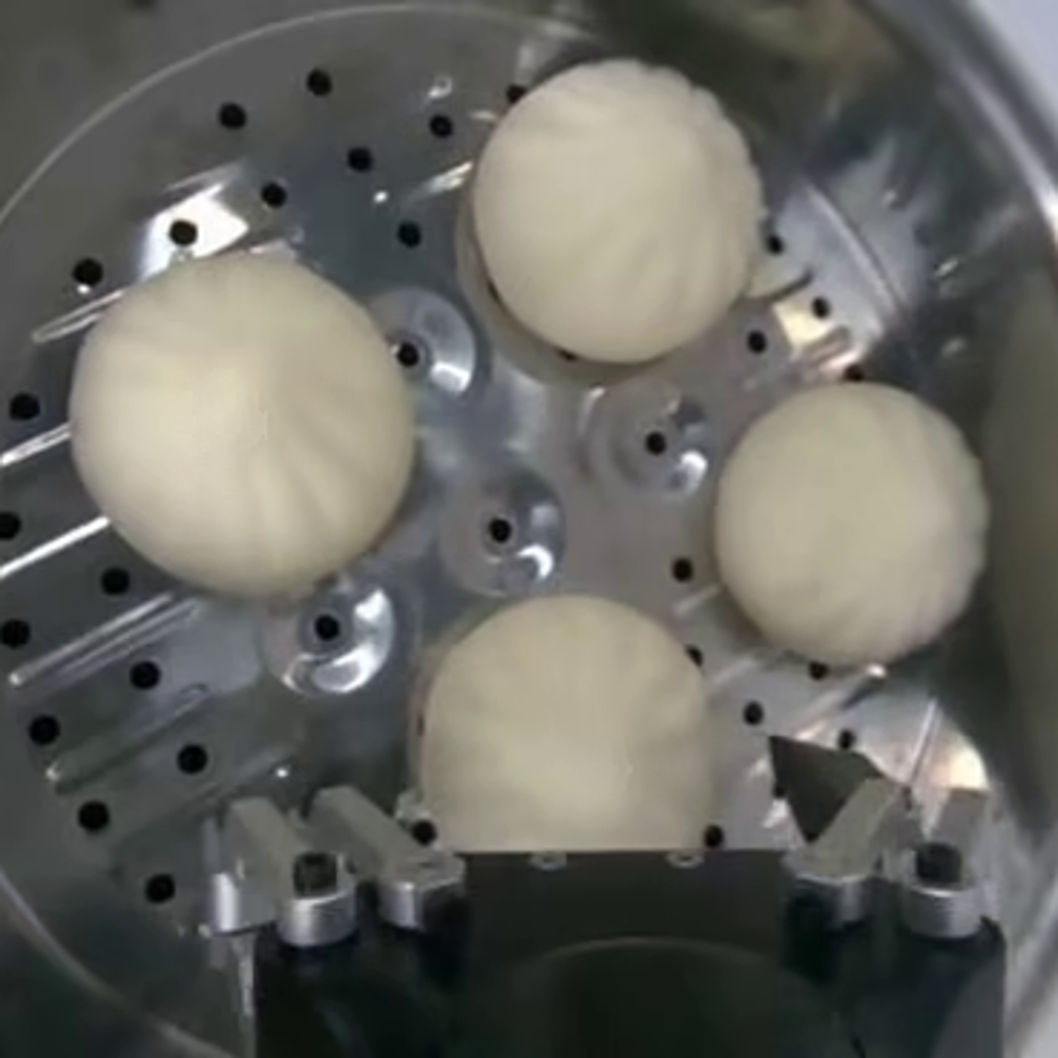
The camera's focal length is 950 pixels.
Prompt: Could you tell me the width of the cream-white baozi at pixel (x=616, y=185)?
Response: ~7.2 cm

